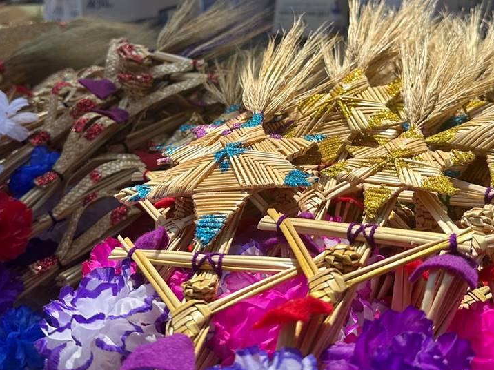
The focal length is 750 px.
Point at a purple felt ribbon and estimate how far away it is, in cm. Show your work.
Location: (164, 357)
Edges: (123, 362), (194, 355)
Size in the image = sqrt((194 - 123)^2 + (362 - 355)^2) = 71 px
Real size ≈ 3.5 cm
Depth = focal length * real size / size in the image = 750 * 3.5 / 71 = 37.0 cm
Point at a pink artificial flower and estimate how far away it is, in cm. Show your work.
Location: (249, 314)
Edges: (214, 353), (299, 276)
Size in the image = sqrt((299 - 214)^2 + (353 - 276)^2) = 115 px
Real size ≈ 6.4 cm
Depth = focal length * real size / size in the image = 750 * 6.4 / 115 = 41.7 cm
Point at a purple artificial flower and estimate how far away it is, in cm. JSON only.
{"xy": [98, 325], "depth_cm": 41.4}
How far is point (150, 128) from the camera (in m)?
0.71
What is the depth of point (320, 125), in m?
0.55
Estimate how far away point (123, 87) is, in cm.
71.2
